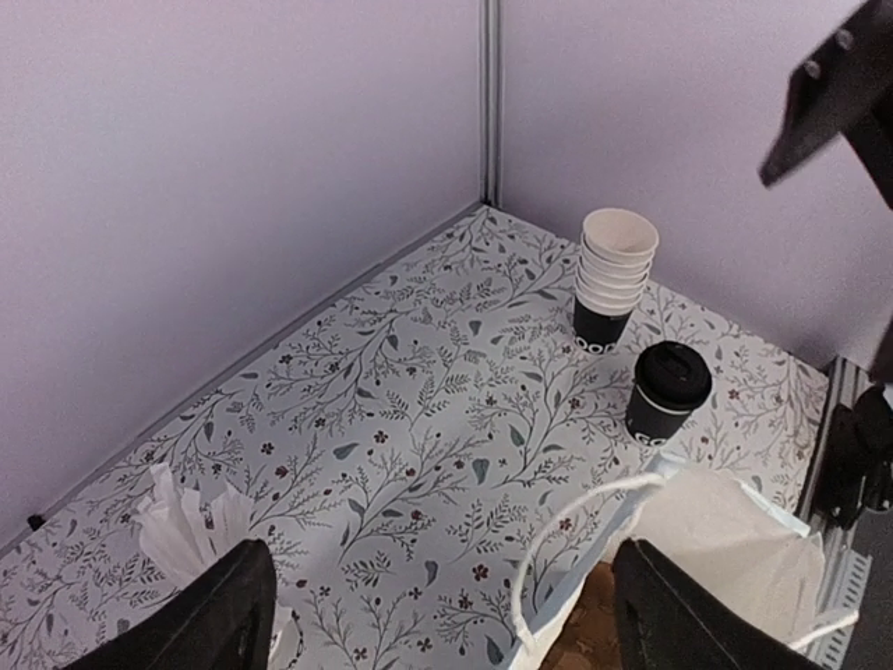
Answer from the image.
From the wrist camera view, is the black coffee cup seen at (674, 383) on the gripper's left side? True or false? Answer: False.
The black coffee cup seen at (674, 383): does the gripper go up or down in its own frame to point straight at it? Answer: Shift down.
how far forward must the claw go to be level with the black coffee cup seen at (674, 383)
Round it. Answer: 0.32 metres along the approach axis.
